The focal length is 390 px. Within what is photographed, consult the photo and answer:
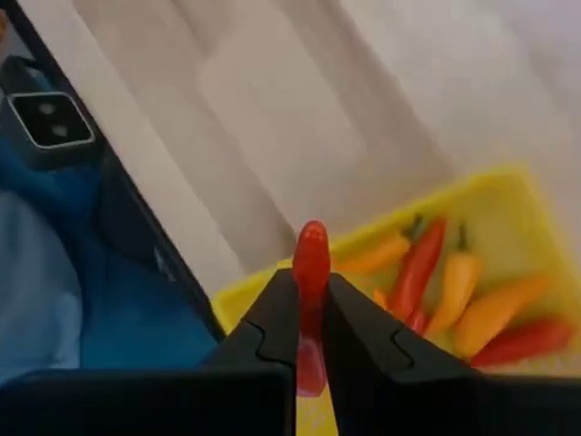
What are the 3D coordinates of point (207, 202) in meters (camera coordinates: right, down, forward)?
(-0.055, -0.010, 0.259)

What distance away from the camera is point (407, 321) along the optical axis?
19.9cm

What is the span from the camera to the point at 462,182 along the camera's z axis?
18.5 cm

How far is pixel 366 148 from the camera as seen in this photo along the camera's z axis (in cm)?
20.1

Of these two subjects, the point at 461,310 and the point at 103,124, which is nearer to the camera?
the point at 461,310

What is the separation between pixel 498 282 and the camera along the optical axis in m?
0.187

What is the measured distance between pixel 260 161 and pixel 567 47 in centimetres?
15.1

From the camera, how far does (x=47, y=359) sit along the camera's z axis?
37.0cm

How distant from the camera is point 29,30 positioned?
0.293 meters

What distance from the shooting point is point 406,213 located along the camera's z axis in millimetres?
199

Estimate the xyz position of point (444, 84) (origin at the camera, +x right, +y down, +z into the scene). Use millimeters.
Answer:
(69, -60, 177)

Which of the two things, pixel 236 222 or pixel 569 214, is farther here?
pixel 236 222

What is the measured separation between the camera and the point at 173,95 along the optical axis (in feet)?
0.811

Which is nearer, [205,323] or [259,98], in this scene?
[259,98]

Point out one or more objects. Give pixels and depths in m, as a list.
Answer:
- red pepper (311,285): 0.098 m

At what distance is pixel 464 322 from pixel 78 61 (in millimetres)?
301

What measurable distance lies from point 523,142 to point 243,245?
163mm

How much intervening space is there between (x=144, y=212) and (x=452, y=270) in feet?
0.690
